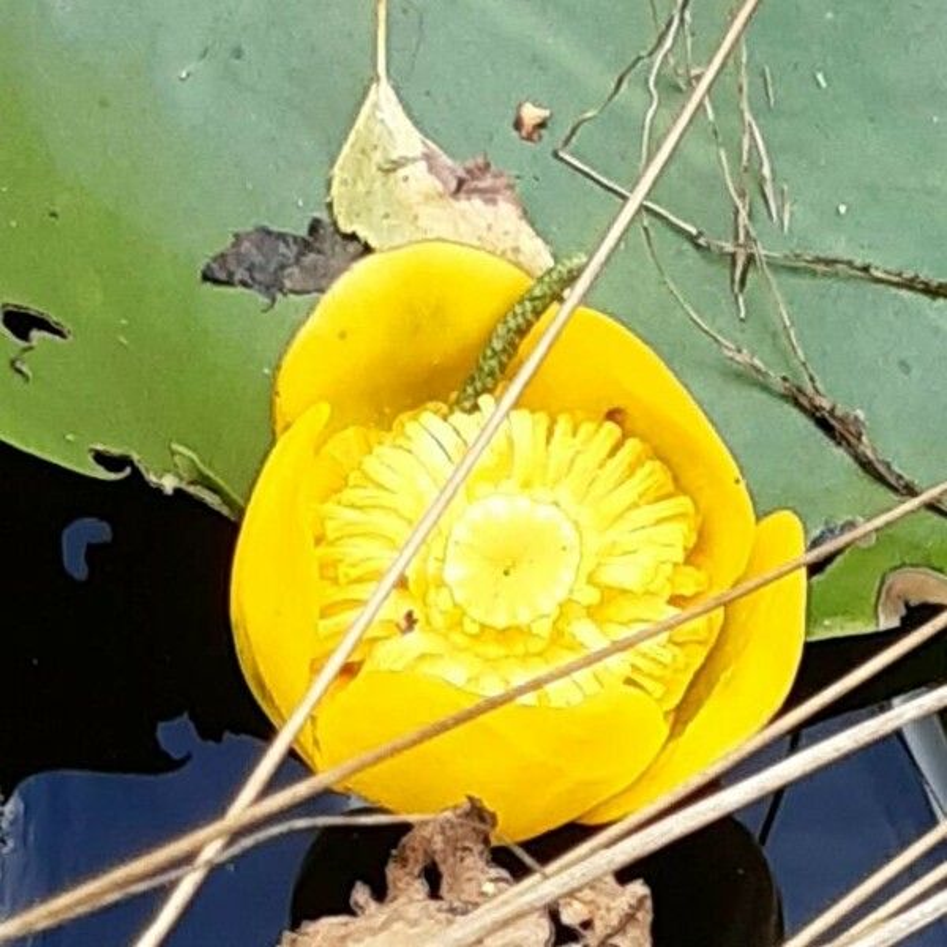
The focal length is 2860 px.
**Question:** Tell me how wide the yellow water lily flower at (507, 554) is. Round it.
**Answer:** Around 5 cm

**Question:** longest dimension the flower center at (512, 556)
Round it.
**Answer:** Around 4 cm

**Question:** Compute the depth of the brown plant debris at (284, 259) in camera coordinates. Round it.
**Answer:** Around 25 cm

